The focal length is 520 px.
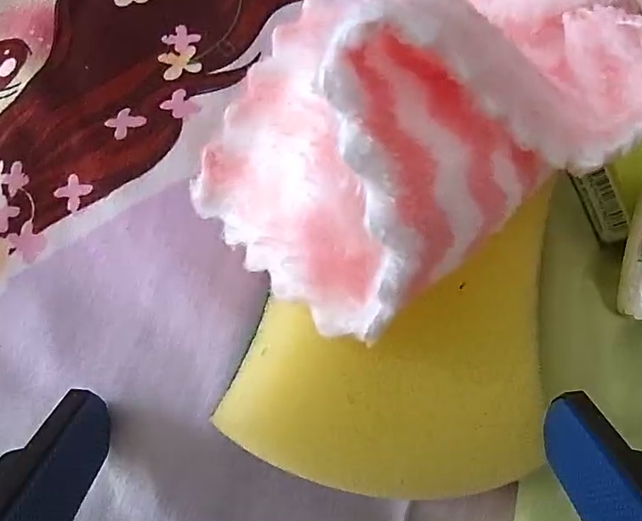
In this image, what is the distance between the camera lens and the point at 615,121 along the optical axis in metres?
0.098

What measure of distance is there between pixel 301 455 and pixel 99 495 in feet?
0.182

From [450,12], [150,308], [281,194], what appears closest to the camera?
[450,12]

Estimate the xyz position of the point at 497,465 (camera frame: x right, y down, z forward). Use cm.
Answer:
(4.0, 4.7, 10.8)

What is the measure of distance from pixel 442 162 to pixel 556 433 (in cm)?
6.7

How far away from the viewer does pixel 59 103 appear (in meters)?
0.132

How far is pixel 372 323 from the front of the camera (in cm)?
8.7

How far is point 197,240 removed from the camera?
0.432 ft

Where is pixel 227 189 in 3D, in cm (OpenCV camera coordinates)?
(-2.1, -1.6, 11.4)

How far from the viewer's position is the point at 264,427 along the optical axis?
3.71 inches

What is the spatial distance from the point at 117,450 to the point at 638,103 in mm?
146

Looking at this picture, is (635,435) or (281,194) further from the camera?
(635,435)

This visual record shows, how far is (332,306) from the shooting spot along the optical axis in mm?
92

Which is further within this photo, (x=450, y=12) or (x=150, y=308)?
(x=150, y=308)

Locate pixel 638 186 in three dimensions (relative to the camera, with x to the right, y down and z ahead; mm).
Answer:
(105, -24, 149)

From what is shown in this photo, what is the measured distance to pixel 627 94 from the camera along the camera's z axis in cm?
10.0

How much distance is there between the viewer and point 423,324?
0.345ft

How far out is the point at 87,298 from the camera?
0.122 metres

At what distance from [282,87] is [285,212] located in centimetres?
2.9

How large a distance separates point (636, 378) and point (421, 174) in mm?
121

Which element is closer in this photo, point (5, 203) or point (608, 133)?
point (608, 133)

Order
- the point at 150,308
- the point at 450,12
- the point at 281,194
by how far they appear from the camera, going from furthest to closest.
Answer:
1. the point at 150,308
2. the point at 281,194
3. the point at 450,12

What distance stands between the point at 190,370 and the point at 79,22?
11.2 centimetres
